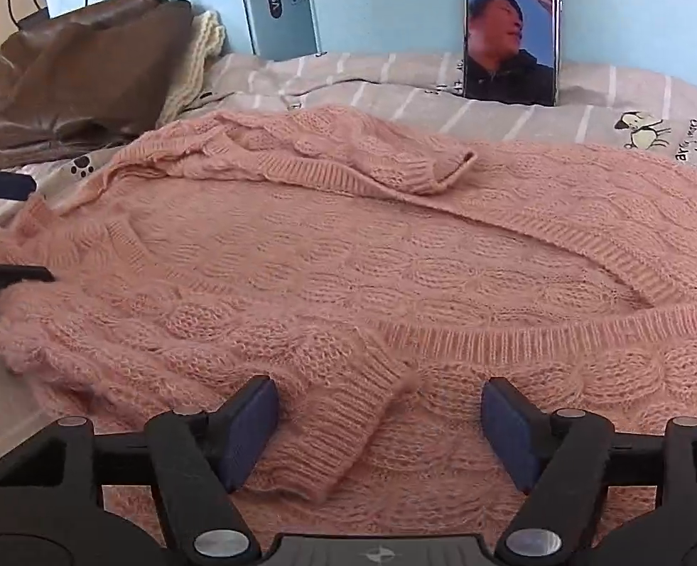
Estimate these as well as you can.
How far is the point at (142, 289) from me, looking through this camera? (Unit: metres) Approximately 0.219 m.
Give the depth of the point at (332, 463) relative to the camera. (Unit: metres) It's 0.138 m away.
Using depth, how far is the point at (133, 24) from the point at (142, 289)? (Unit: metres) roughly 0.400 m
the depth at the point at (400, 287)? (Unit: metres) It's 0.210 m away.
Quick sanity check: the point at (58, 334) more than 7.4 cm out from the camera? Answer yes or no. yes
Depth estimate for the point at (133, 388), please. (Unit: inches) Its depth is about 5.9 in.
